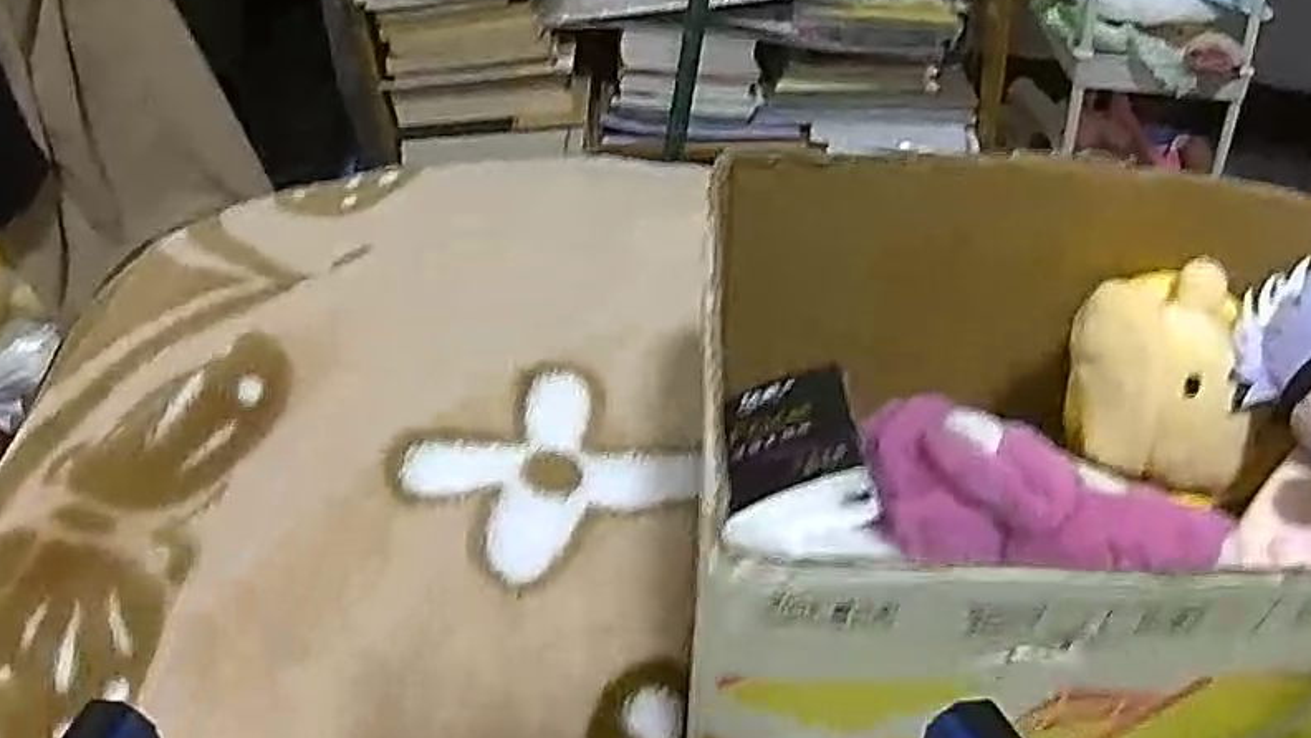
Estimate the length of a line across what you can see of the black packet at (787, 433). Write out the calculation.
Physical span: about 4.0 cm
Edge pixels: (723, 457), (852, 409)
Apparent span = sqrt((852 - 723)^2 + (457 - 409)^2) = 138 px
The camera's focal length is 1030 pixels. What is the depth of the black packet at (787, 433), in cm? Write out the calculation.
Depth = focal length * physical span / apparent span = 1030 * 4.0 / 138 = 29.9 cm
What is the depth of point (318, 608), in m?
0.32
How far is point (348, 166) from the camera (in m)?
1.15
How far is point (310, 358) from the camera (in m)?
0.41
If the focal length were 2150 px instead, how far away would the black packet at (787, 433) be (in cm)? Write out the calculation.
Depth = focal length * physical span / apparent span = 2150 * 4.0 / 138 = 62.3 cm
